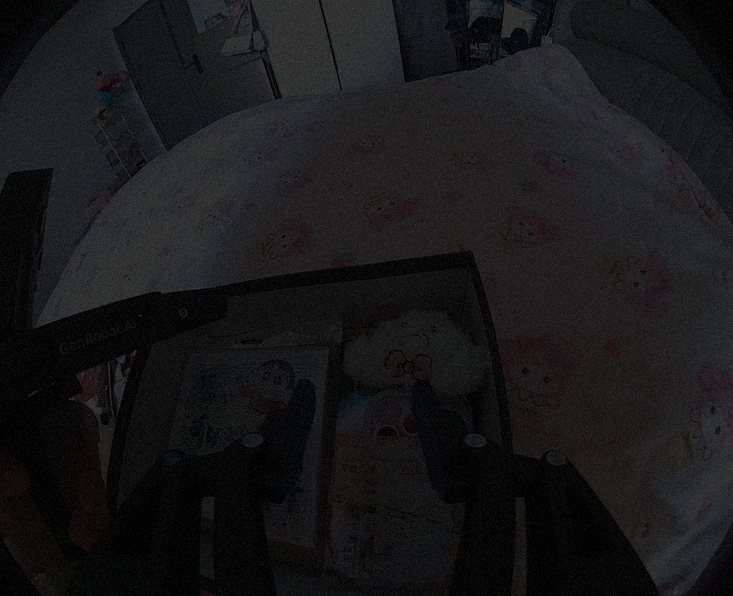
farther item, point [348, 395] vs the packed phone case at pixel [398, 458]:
point [348, 395]
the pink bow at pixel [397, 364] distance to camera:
19.7 centimetres
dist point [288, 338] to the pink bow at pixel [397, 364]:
11.2 centimetres
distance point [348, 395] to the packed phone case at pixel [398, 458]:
6.4 centimetres
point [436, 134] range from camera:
49.1 centimetres
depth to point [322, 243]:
36.9 centimetres
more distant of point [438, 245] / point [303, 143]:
point [303, 143]
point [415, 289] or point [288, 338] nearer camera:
point [415, 289]
